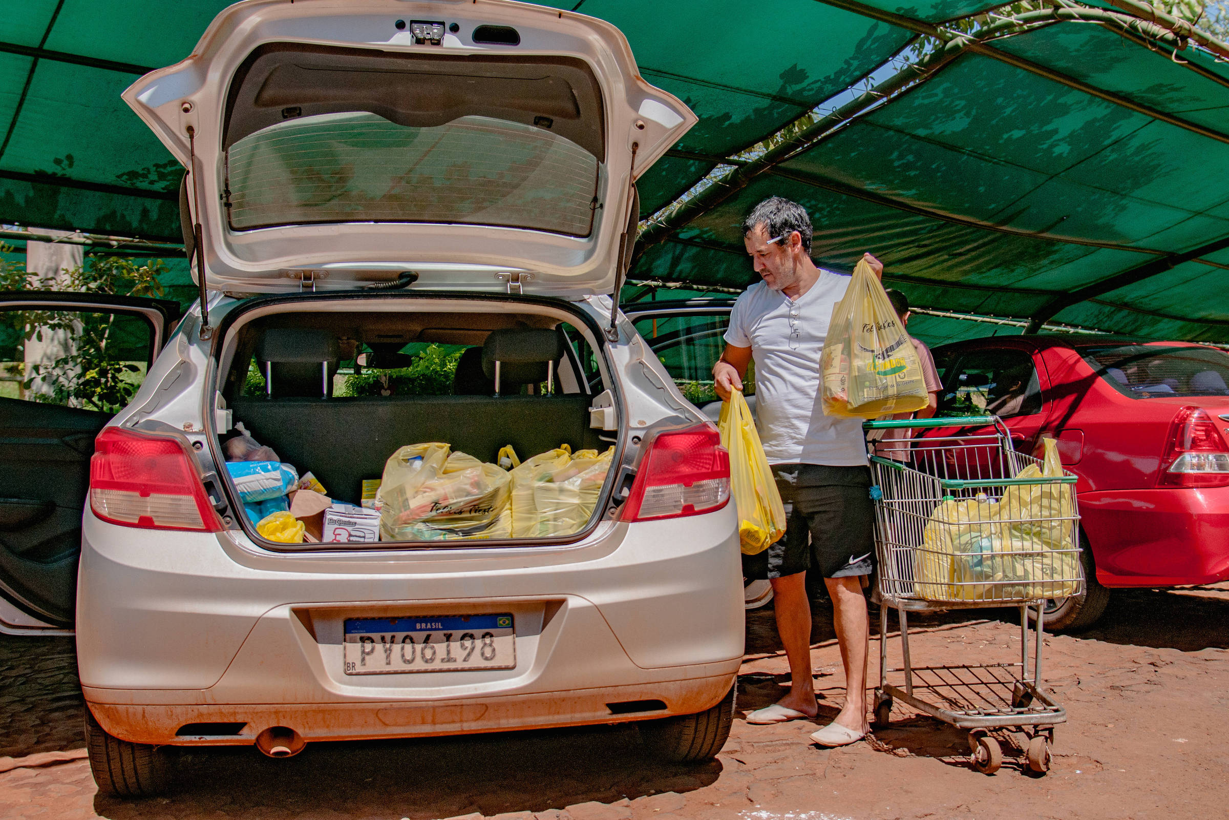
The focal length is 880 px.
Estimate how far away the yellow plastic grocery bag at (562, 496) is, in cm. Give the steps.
Opposite edges: (510, 472), (607, 472)
True size ~ 29.4 cm
Apparent size = 607 - 510 = 97 px
Depth = focal length * true size / apparent size = 880 * 29.4 / 97 = 266.7 cm
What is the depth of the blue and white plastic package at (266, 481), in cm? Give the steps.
Opposite edges: (232, 478), (297, 478)
True size ~ 19.7 cm
Apparent size = 297 - 232 = 65 px
Depth = focal length * true size / apparent size = 880 * 19.7 / 65 = 266.7 cm
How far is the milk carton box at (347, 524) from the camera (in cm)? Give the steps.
Opposite edges: (323, 521), (379, 521)
True size ~ 17.5 cm
Apparent size = 379 - 323 = 56 px
Depth = focal length * true size / apparent size = 880 * 17.5 / 56 = 275.0 cm
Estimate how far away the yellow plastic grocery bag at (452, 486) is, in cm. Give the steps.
Opposite edges: (378, 492), (510, 492)
True size ~ 39.7 cm
Apparent size = 510 - 378 = 132 px
Depth = focal length * true size / apparent size = 880 * 39.7 / 132 = 264.7 cm
